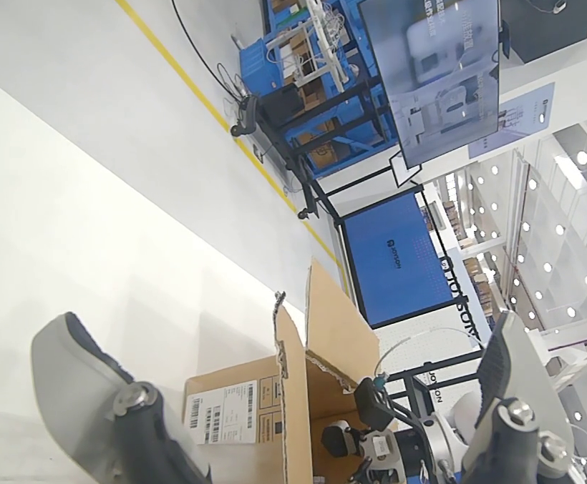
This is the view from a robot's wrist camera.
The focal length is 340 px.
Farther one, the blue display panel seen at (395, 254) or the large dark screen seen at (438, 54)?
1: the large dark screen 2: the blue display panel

2

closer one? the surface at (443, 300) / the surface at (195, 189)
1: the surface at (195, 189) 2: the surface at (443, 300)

1

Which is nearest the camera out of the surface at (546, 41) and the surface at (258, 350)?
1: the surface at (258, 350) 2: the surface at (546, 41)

1

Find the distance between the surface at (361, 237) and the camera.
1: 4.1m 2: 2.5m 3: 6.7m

1

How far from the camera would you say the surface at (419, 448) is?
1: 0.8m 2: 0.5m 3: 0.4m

3

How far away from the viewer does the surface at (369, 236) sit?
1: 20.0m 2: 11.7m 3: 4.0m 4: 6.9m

3

